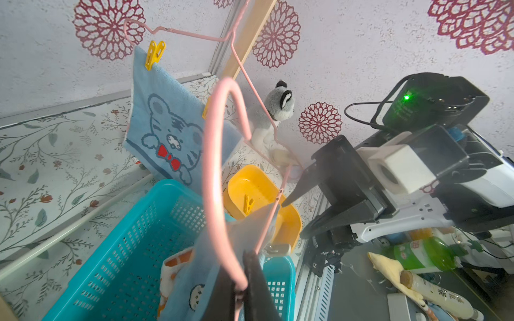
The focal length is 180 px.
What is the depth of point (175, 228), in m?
0.416
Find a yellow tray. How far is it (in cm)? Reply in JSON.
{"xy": [250, 182], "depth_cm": 61.0}
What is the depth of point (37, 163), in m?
0.360
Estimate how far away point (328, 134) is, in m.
0.757
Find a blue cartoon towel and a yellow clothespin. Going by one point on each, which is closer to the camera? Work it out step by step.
Blue cartoon towel: pixel (165, 133), depth: about 40.5 cm
Yellow clothespin: pixel (156, 50), depth: about 30.2 cm
Compare the depths: 30.2 < 40.5
Answer: yellow clothespin
